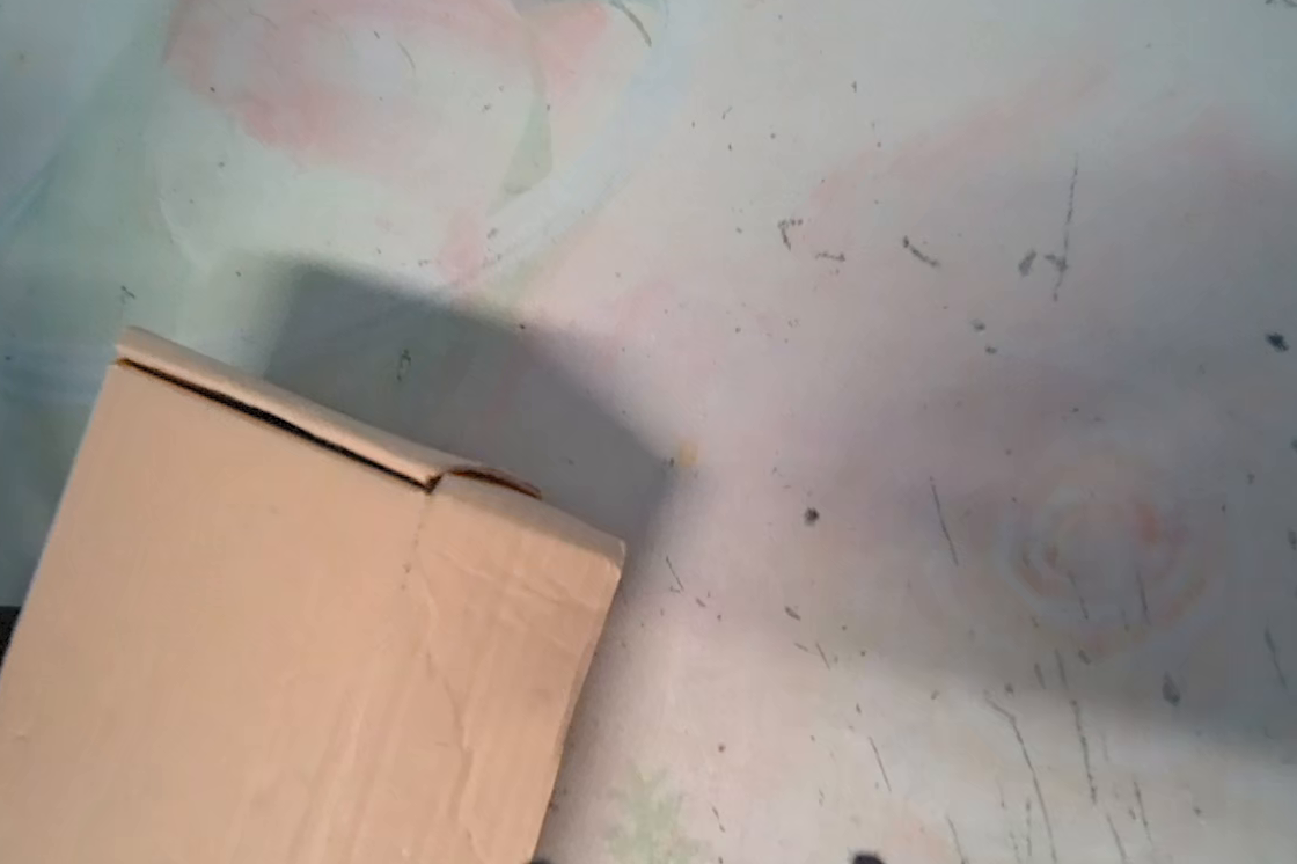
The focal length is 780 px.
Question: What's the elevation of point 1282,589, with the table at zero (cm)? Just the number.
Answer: 0.0

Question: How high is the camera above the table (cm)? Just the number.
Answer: 17.6

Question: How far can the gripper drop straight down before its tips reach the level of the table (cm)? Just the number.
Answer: 7.9

